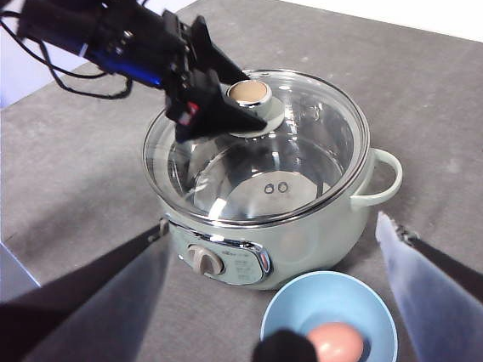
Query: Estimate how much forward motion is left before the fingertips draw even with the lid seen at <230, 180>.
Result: 34.7 cm
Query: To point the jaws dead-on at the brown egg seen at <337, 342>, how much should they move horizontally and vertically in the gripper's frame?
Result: 5.3 cm right and 21.1 cm down
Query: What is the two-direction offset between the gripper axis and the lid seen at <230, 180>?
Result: 6.4 cm left and 14.0 cm down
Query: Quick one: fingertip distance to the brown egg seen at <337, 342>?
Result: 26.5 cm
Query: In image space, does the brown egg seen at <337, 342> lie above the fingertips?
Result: no
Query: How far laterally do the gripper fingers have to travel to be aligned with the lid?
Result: 6.4 cm left
